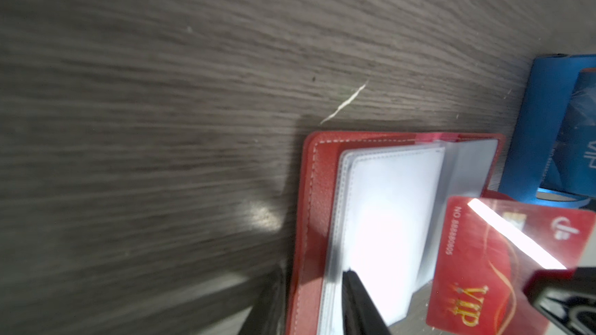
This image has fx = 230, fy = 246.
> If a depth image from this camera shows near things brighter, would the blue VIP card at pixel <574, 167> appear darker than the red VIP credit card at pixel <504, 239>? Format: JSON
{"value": "yes"}
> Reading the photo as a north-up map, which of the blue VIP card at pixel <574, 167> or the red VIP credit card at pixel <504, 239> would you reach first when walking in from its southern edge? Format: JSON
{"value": "the red VIP credit card"}
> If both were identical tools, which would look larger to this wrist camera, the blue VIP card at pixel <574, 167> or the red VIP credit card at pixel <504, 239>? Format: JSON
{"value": "the red VIP credit card"}
